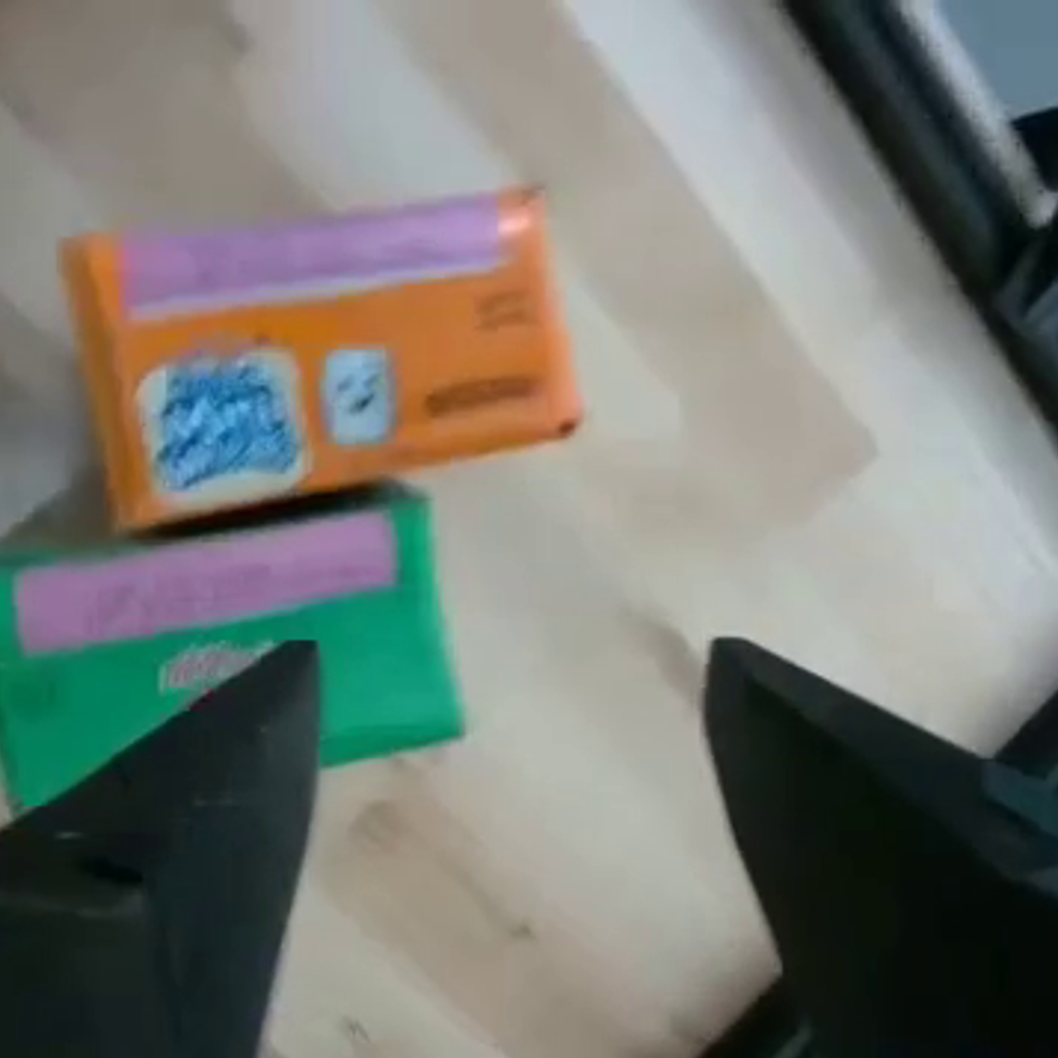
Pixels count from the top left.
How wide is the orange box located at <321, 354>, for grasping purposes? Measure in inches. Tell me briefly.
roughly 1.5 inches
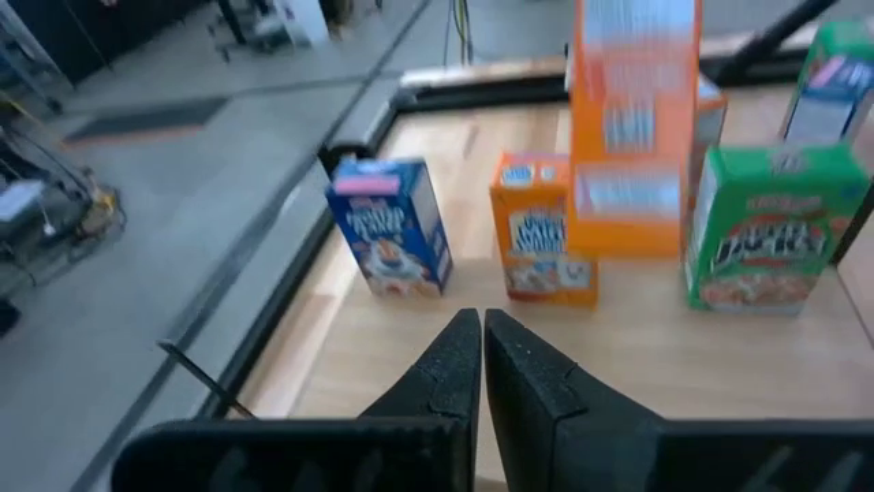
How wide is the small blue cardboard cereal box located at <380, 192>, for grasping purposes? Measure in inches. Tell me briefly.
roughly 3.2 inches
